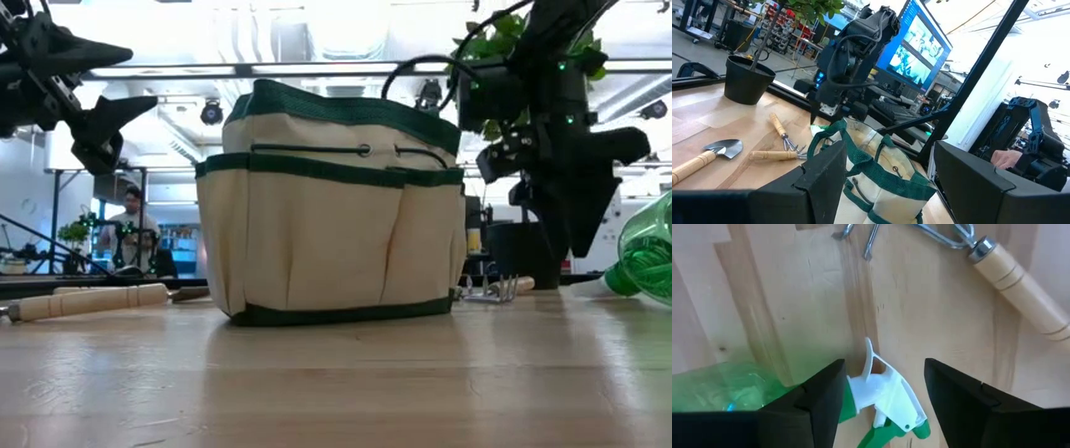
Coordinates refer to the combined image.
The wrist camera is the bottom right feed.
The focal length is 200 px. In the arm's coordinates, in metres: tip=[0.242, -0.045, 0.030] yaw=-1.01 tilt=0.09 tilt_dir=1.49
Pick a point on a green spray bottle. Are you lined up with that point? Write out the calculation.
Green spray bottle: at (747, 395)
Spot straight below the gripper: (888, 343)
Gap right in the image ≈ -0.101 m
Gap up in the image ≈ -0.035 m
Image right, in the arm's axes = (cos(yaw), sin(yaw)) = (cos(-1.01), sin(-1.01)) = (0.532, -0.847)
Image up, in the arm's axes = (-sin(yaw), cos(yaw)) = (0.847, 0.532)
Move = gap right × image right + gap up × image up = -0.101 × (0.532, -0.847) + (-0.035) × (0.847, 0.532) = (-0.083, 0.067) m
Target = tip + move = (0.242, -0.045) + (-0.083, 0.067) = (0.159, 0.022) m
Distance to move = √((-0.083)² + 0.067²) = 0.107 m
Lined up (within 0.02 m)? 0.107 ≥ 0.02, so no
